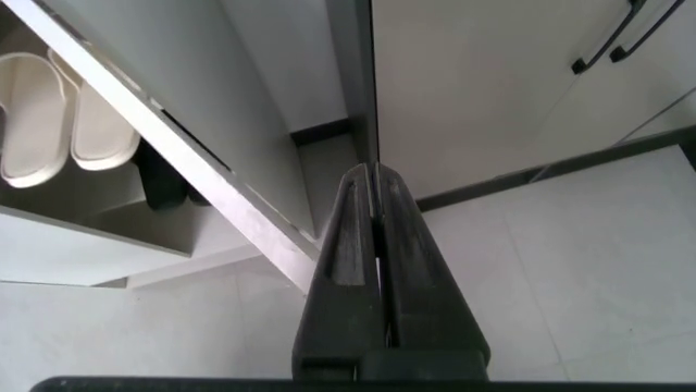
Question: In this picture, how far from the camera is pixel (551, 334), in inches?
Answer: 36.1in or so.

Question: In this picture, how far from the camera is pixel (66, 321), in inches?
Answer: 40.6in or so.

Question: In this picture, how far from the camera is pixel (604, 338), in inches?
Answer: 35.7in or so.

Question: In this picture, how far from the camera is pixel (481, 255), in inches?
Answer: 37.9in or so.

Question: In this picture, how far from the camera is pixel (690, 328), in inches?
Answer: 35.4in or so.

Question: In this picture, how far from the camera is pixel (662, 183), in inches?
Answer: 38.6in or so.

